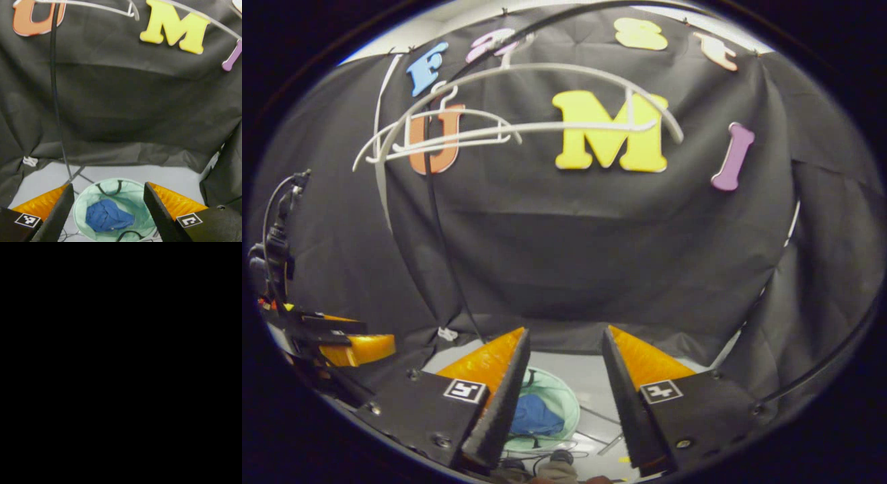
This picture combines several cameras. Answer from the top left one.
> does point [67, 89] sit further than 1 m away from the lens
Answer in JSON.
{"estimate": false}
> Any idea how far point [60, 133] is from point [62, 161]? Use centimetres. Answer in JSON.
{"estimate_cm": 57.9}
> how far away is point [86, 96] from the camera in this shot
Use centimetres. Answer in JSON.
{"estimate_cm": 67.3}
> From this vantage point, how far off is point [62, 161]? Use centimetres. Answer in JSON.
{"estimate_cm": 104.6}
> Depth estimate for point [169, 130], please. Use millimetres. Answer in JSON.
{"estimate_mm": 839}
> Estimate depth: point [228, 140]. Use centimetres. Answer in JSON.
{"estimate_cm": 75.6}
